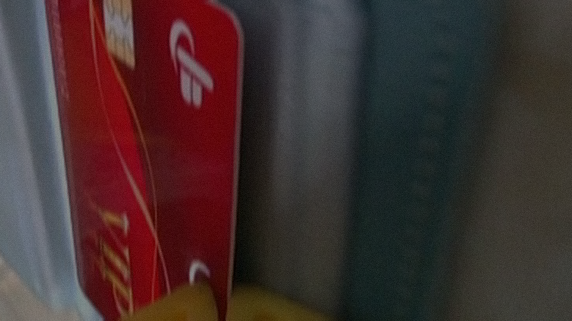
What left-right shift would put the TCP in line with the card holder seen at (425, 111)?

right 2.2cm

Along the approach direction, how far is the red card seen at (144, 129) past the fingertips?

1.5cm

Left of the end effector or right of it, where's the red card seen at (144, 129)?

left

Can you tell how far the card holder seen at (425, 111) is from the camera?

6.7cm

